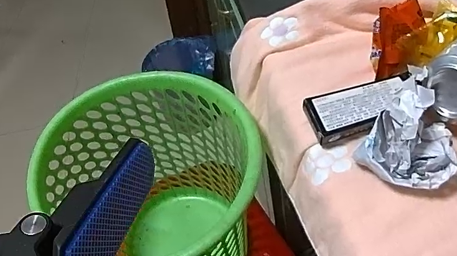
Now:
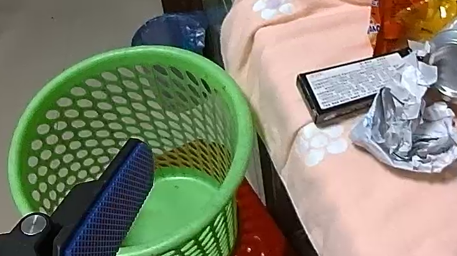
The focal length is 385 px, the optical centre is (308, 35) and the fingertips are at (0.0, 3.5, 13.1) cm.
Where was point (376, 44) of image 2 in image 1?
[379, 69]
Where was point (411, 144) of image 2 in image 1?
[410, 163]
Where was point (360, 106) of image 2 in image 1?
[363, 128]
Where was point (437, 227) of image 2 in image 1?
[435, 241]
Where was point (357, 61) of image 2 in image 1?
[359, 85]
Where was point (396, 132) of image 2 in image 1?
[396, 152]
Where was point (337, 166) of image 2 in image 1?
[341, 185]
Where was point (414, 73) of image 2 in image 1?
[411, 96]
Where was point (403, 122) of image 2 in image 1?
[402, 142]
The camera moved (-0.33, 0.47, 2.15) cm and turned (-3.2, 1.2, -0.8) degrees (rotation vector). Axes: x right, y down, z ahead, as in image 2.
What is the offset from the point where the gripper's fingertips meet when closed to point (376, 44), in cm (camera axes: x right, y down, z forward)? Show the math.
In image 1: (379, 69)
Lens distortion: small
With the camera's turn undone = (379, 69) rotated by (3.2, -1.2, 0.8) degrees = (370, 48)
Shift in x = 370 - 376 = -6 px, too small to triangulate
Estimated depth: about 37.1 cm
Right of the camera: about 6.7 cm
Down from the camera: about 0.9 cm
Offset = (right, down, depth) - fingertips = (6.7, 0.9, 37.1) - (0.0, 3.5, 13.1) = (6.7, -2.6, 24.0) cm
Between the fingers? no
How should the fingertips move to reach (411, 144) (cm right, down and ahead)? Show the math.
In image 1: (410, 163)
Lens distortion: too large to triangulate
Estimated depth: about 26.3 cm
Right of the camera: about 7.4 cm
Down from the camera: about 7.9 cm
Offset = (right, down, depth) - fingertips = (7.4, 7.9, 26.3) - (0.0, 3.5, 13.1) = (7.4, 4.4, 13.2) cm
Between the fingers? no
